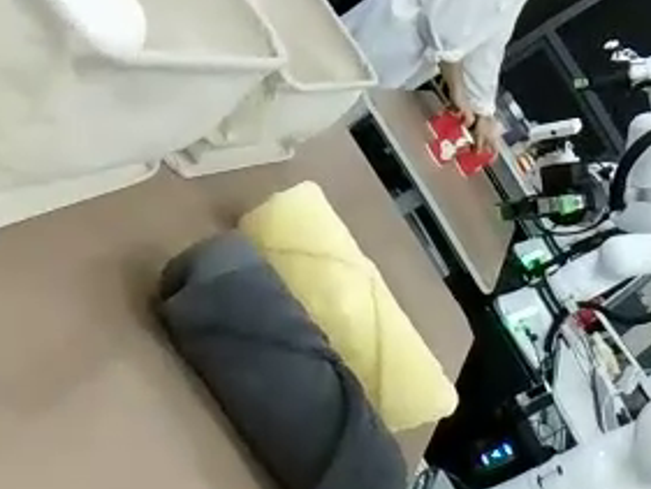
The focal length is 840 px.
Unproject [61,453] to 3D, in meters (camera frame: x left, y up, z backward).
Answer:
(0.125, -0.097, -0.374)

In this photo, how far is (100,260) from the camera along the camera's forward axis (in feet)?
1.612

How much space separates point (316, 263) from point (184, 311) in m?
0.183

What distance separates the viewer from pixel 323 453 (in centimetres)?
49.1

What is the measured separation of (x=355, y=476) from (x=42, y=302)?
8.19 inches

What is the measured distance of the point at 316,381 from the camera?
1.638ft

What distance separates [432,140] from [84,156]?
6.676 feet

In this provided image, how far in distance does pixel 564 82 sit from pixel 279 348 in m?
3.999

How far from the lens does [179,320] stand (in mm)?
484

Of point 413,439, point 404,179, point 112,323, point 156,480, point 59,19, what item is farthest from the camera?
point 404,179

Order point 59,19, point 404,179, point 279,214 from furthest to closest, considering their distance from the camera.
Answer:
point 404,179
point 279,214
point 59,19

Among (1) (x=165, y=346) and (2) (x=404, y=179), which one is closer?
(1) (x=165, y=346)

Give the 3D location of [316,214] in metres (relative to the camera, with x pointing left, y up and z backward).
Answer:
(0.007, 0.024, -0.651)

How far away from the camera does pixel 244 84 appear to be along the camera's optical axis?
0.517 m

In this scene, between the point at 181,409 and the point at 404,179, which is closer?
the point at 181,409

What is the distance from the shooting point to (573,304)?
6.822 ft

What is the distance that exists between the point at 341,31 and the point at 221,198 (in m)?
0.273

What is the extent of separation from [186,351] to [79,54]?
0.753 ft

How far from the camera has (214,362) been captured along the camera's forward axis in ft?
1.609

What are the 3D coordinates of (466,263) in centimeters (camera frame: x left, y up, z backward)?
(-34.4, -4.3, -202.5)

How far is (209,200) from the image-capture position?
67.0 cm

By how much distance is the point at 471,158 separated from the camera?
246.4 centimetres

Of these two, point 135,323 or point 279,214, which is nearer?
point 135,323
